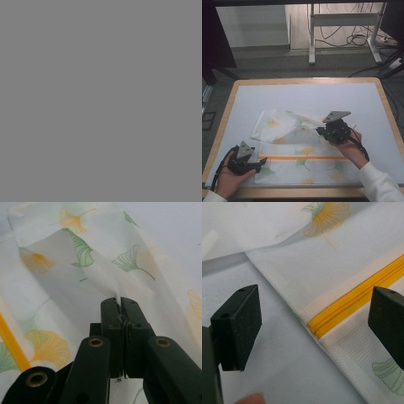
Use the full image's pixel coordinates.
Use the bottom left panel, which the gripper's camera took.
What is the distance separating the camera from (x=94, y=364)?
0.063 m

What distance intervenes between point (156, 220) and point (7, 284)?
0.243 m

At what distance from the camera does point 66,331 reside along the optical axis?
19.3cm

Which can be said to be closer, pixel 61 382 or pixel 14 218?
pixel 61 382

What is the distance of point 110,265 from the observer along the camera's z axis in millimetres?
238

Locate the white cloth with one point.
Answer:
(109, 282)

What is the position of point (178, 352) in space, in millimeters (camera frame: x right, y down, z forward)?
(29, 19, 69)

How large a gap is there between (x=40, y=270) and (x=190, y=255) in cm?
20.5

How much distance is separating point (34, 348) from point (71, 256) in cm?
12.8

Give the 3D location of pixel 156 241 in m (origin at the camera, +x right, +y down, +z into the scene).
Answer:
(0.081, -0.091, 0.267)

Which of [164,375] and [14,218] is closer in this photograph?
[164,375]

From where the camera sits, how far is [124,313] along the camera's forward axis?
10.5 centimetres

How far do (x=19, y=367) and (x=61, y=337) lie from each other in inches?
1.87

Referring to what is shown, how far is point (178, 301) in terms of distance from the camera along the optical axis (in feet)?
0.697

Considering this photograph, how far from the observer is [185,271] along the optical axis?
9.34 inches

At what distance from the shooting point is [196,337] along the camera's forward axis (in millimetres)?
190

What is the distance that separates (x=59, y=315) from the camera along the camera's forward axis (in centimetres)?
20.3

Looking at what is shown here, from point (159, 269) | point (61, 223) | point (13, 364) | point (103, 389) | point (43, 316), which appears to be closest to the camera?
point (103, 389)
